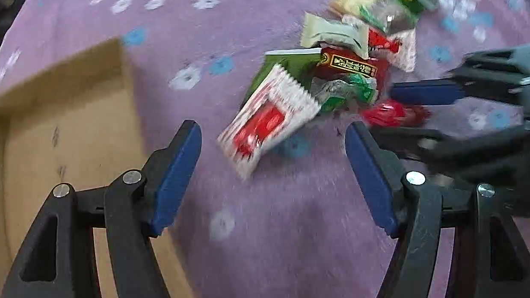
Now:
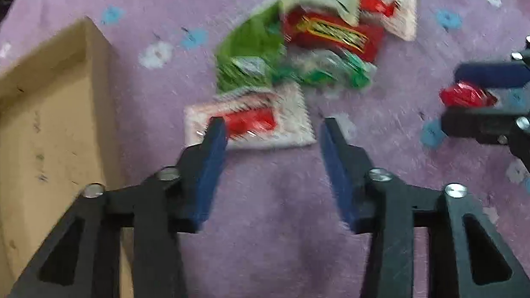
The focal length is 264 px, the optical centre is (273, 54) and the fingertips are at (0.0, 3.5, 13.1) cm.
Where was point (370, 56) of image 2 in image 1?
[377, 85]
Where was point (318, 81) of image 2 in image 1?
[335, 107]
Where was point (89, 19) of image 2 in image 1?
[121, 39]
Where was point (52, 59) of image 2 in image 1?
[77, 73]
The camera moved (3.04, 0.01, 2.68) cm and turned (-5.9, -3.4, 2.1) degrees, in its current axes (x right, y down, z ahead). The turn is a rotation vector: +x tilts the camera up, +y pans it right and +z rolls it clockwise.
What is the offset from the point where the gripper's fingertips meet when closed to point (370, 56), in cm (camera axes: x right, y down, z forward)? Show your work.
In image 1: (377, 85)
Lens distortion: too large to triangulate
Depth by eye: about 16.1 cm
Right of the camera: about 6.2 cm
Down from the camera: about 0.1 cm
From the fingertips = (right, down, depth) - fingertips = (6.2, 0.1, 16.1) - (0.0, 3.5, 13.1) = (6.2, -3.4, 3.0) cm
Between the fingers? no
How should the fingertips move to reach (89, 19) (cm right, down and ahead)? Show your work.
In image 1: (121, 39)
Lens distortion: too large to triangulate
Depth by eye: about 17.3 cm
Right of the camera: about -14.8 cm
Down from the camera: about -2.8 cm
From the fingertips = (right, down, depth) - fingertips = (-14.8, -2.8, 17.3) - (0.0, 3.5, 13.1) = (-14.8, -6.3, 4.2) cm
Between the fingers? no
